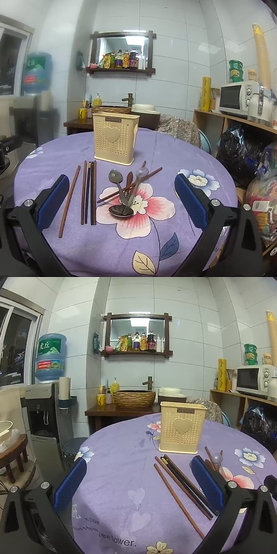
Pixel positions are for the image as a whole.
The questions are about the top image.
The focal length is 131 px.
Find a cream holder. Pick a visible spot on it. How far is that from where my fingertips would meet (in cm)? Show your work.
Where the fingertips would meet: at (122, 173), depth ~ 12.9 cm
Cream holder: at (116, 138), depth ~ 40.3 cm
Forward = object depth - fingertip depth = 40.3 - 12.9 = 27.4 cm
Right of the fingertips ~ -1.8 cm
Down from the fingertips ~ -3.4 cm
Total distance = sqrt(forward**2 + right**2 + down**2) = sqrt(27.4**2 + (-1.8)**2 + (-3.4)**2) = 27.7 cm
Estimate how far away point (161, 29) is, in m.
1.123
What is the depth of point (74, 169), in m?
0.365
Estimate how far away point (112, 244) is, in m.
0.154
